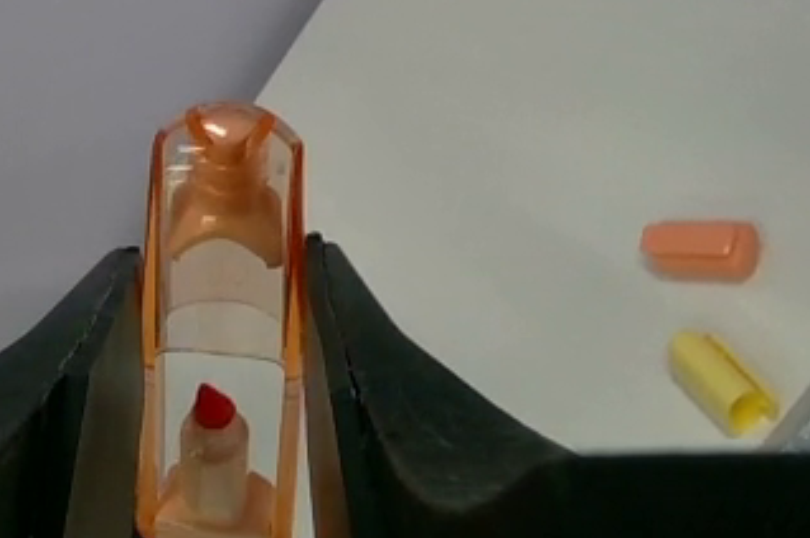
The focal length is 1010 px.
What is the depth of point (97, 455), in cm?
9.7
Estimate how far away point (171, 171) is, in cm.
14.0
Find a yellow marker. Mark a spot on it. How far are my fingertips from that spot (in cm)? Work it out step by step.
Where the fingertips would meet: pixel (226, 272), depth ≈ 14.9 cm
Yellow marker: pixel (727, 389), depth ≈ 37.2 cm
Ahead = object depth − fingertip depth = 37.2 − 14.9 = 22.3 cm
Right of the fingertips ≈ 17.9 cm
Down from the fingertips ≈ 7.3 cm
Distance = √(ahead² + right² + down²) = √(22.3² + 17.9² + 7.3²) = 29.5 cm
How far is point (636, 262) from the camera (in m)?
0.449
